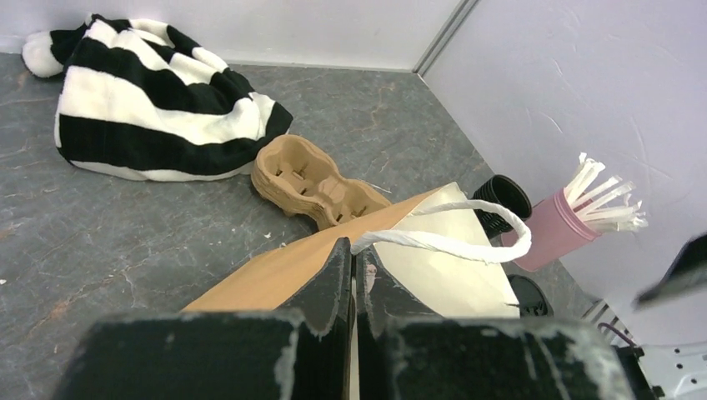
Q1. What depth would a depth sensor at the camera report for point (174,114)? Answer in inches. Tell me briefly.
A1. Along the camera's viewing axis, point (174,114) is 17.9in out.

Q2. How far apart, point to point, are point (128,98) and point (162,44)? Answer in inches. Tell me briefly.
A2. The distance of point (128,98) from point (162,44) is about 7.6in.

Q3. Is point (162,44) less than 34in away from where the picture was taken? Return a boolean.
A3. true

